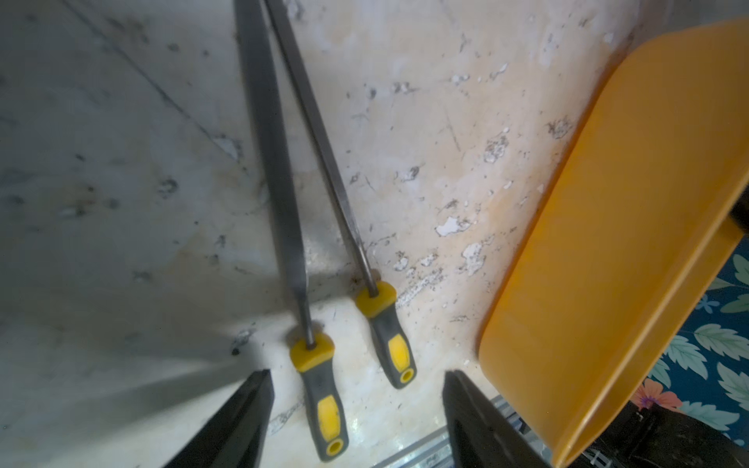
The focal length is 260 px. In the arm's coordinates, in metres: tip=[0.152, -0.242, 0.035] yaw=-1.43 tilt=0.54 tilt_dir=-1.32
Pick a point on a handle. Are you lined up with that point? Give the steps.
Handle: at (378, 307)
Going straight down, the gripper lands at: (333, 336)
Offset right in the picture ≈ 0.015 m
Offset up in the picture ≈ 0.016 m
Picture right, in the arm's axes = (cos(yaw), sin(yaw)) = (cos(-1.43), sin(-1.43)) = (0.140, -0.990)
Picture up, in the arm's axes = (-sin(yaw), cos(yaw)) = (0.990, 0.140)
Move = offset right * picture right + offset up * picture up = 0.015 * (0.140, -0.990) + 0.016 * (0.990, 0.140) = (0.018, -0.013) m
New position = tip + move = (0.152, -0.242) + (0.018, -0.013) = (0.170, -0.255) m
Distance to move = sqrt(0.018^2 + (-0.013)^2) = 0.022 m
Lined up (within 0.02 m)? 0.022 >= 0.02, so no
